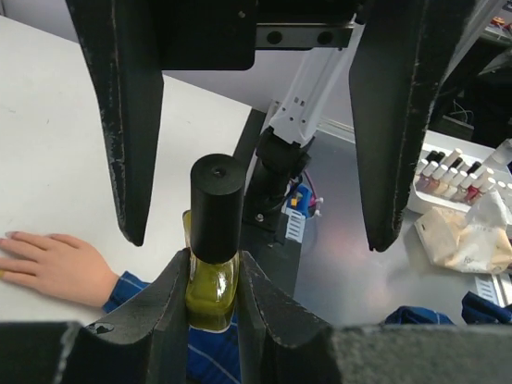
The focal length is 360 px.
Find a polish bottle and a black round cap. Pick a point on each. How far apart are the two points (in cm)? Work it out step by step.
Polish bottle: pixel (212, 221), depth ≈ 9.9 cm
Black round cap: pixel (217, 175), depth ≈ 9.2 cm
Difference across the image ≈ 1.2 cm
Depth difference = 9.9 − 9.2 = 0.7 cm
Distance = √(difference across the image² + depth difference²) = √(1.2² + 0.7²) = 1.4 cm
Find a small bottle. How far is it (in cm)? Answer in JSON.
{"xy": [461, 177], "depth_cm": 74.5}
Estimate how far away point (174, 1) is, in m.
0.129
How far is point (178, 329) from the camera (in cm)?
7.2
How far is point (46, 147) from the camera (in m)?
0.635
